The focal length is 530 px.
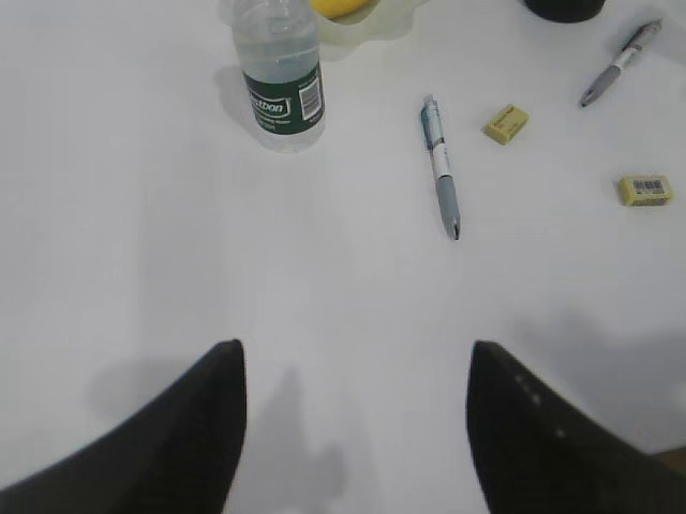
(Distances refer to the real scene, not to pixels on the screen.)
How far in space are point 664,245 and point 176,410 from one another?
15.21 inches

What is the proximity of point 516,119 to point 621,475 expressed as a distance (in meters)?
0.397

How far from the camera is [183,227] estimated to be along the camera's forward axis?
39.7 cm

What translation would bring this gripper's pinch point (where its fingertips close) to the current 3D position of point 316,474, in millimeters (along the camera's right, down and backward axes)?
(-17, 104, -183)

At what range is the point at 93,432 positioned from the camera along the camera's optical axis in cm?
32.0

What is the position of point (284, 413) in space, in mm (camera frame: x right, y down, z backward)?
(-36, 107, -322)

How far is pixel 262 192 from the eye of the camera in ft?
1.353

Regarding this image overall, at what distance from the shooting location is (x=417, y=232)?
388mm

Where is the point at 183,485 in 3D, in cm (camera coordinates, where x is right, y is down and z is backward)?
(-2.5, 3.8, -8.2)

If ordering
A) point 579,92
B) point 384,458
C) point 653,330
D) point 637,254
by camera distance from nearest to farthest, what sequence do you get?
point 384,458 < point 653,330 < point 637,254 < point 579,92

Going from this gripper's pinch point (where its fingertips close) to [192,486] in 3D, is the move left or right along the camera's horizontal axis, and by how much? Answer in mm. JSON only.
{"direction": "left", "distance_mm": 27}

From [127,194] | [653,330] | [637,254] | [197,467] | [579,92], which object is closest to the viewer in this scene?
[197,467]

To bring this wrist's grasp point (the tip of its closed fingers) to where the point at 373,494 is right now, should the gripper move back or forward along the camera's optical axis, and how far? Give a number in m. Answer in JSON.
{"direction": "forward", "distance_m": 0.177}

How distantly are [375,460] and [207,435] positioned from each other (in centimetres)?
23.7

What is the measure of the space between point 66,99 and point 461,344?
1.308ft

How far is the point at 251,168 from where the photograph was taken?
0.426 metres

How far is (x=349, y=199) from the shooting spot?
0.406 meters

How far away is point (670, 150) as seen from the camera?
1.382 feet

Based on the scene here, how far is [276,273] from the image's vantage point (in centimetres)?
37.4

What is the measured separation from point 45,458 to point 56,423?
0.020m

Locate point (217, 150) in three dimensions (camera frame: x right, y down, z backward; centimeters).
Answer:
(-10.4, -7.2, -43.6)

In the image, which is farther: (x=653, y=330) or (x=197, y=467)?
(x=653, y=330)

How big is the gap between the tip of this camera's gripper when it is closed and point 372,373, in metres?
0.220

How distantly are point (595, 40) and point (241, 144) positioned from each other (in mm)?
339

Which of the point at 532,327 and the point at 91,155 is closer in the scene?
the point at 532,327

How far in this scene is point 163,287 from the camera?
0.370m

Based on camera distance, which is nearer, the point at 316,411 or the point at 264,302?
the point at 316,411
